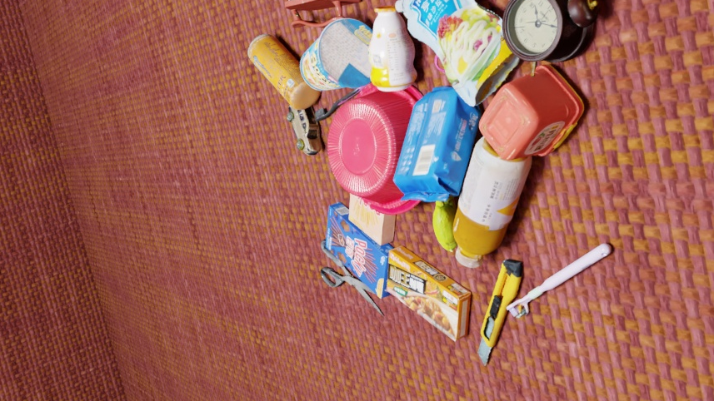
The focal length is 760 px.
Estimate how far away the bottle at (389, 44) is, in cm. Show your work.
Edges: (389, 7), (394, 91)
True span ≈ 11.1 cm
Apparent span = √((394 − 389)² + (91 − 7)²) = 84 px
Distance = focal length × true span / apparent span = 760 × 11.1 / 84 = 100.4 cm
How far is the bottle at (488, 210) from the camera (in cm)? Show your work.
Edges: (501, 157), (463, 266)
True span ≈ 13.9 cm
Apparent span = √((501 − 463)² + (266 − 157)²) = 115 px
Distance = focal length × true span / apparent span = 760 × 13.9 / 115 = 91.9 cm
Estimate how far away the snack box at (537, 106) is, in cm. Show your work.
Edges: (567, 79), (494, 152)
True span ≈ 11.1 cm
Apparent span = √((567 − 494)² + (152 − 79)²) = 103 px
Distance = focal length × true span / apparent span = 760 × 11.1 / 103 = 81.9 cm
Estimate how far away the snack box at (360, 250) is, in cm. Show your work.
Edges: (329, 205), (387, 295)
True span ≈ 17.1 cm
Apparent span = √((387 − 329)² + (295 − 205)²) = 107 px
Distance = focal length × true span / apparent span = 760 × 17.1 / 107 = 121.5 cm
